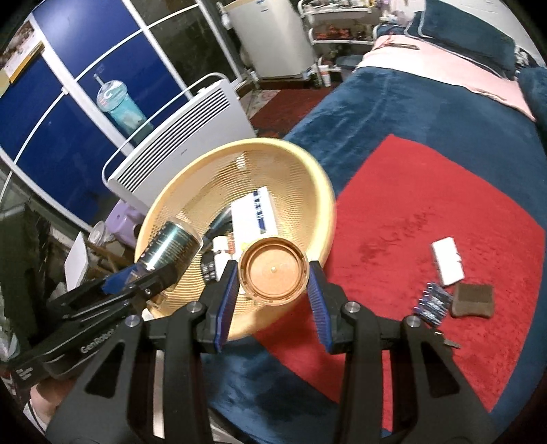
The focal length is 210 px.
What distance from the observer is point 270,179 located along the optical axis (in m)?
0.311

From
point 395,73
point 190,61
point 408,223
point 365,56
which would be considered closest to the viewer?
point 408,223

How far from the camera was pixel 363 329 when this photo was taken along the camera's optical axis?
0.063m

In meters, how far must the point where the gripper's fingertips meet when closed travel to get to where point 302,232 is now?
0.153

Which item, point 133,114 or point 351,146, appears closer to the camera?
point 351,146

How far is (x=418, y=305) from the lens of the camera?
20.1cm

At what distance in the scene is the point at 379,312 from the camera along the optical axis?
216 mm

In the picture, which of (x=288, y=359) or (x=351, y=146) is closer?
(x=288, y=359)

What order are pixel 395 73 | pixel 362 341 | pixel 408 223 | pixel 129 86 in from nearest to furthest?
pixel 362 341
pixel 408 223
pixel 395 73
pixel 129 86

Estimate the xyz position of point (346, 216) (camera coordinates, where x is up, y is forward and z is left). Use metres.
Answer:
(0.002, 0.291, -0.111)

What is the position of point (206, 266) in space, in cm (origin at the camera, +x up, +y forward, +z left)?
(-7.6, 31.0, 9.9)

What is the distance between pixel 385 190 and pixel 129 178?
959mm

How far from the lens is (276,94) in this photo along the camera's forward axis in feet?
5.092

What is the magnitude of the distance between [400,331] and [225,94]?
3.486ft

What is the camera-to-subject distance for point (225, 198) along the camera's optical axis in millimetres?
346

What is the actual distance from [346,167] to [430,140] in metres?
0.212

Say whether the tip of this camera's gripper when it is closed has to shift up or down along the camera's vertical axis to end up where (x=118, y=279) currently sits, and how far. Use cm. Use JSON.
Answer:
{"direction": "down", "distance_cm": 2.2}

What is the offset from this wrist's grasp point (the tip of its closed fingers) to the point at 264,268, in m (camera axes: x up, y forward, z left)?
(0.007, -0.010, 0.004)

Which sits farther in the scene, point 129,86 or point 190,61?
point 190,61

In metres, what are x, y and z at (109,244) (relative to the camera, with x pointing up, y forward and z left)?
(-0.179, 1.090, 1.069)

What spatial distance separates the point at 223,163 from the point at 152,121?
1361 mm

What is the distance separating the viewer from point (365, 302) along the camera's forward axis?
0.228m

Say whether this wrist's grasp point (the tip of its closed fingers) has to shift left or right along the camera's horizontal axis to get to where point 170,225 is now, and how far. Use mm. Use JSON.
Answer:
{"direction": "left", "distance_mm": 94}

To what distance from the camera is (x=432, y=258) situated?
22.4 cm

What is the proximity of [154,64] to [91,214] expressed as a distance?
46.45 inches

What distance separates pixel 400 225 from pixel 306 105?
133.5 centimetres

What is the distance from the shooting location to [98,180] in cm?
108.6
